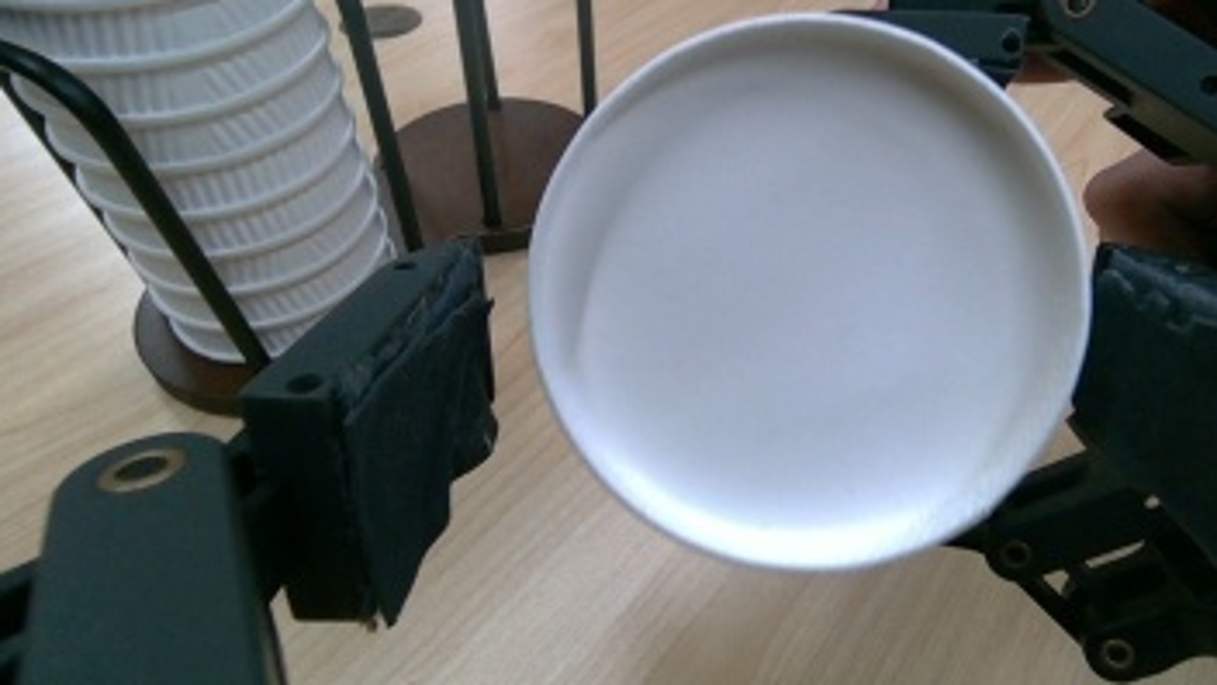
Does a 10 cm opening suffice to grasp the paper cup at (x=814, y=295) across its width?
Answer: Yes.
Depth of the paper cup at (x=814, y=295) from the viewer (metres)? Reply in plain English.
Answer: The paper cup at (x=814, y=295) has a depth from the camera of 0.074 m.
